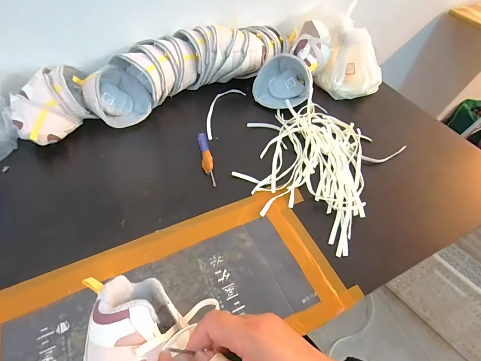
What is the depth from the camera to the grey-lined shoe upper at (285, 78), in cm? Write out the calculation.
Opposite edges: (253, 82), (312, 82)
True size parallel to the image plane ≈ 12.4 cm
Apparent size = 312 − 253 = 59 px
Focal length ≈ 290 px
Distance = focal length × true size ÷ apparent size = 290 × 12.4 ÷ 59 = 60.9 cm
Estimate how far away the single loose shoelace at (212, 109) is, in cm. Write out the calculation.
Opposite edges: (244, 92), (208, 139)
True size parallel to the image plane ≈ 12.5 cm
Apparent size = √((244 − 208)² + (139 − 92)²) = 59 px
Distance = focal length × true size ÷ apparent size = 290 × 12.5 ÷ 59 = 61.4 cm
